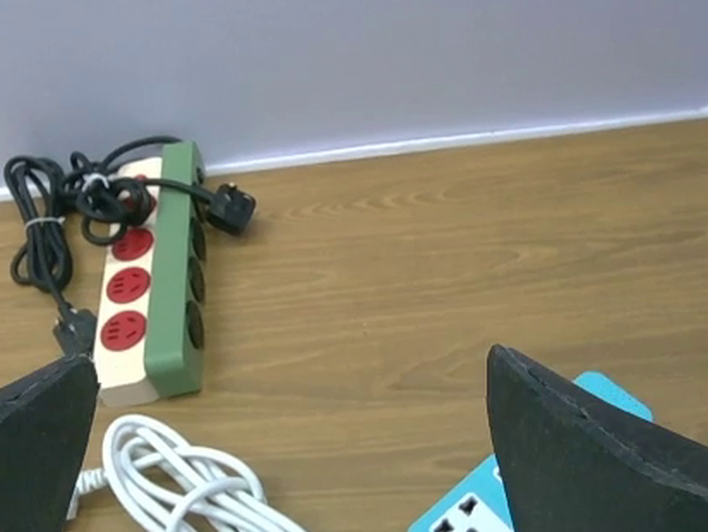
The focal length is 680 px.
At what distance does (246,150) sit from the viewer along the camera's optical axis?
649mm

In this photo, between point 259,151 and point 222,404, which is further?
point 259,151

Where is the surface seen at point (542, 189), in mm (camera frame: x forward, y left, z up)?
(573, -155, 63)

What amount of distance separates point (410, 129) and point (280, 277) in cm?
19.3

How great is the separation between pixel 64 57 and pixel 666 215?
20.13 inches

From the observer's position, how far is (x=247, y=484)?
0.40m

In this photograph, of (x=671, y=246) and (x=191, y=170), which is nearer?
(x=671, y=246)

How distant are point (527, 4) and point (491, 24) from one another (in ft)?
0.10

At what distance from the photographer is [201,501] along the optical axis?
1.306 ft

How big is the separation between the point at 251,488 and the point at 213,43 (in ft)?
1.19

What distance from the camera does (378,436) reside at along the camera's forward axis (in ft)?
1.46

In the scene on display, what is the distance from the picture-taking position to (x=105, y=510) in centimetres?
43.3

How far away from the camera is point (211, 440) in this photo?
458 millimetres

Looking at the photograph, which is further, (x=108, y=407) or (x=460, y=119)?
(x=460, y=119)

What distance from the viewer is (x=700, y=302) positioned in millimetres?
480

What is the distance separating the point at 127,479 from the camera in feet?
1.33

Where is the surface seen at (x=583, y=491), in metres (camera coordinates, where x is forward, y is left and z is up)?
(0.097, -0.032, -0.032)
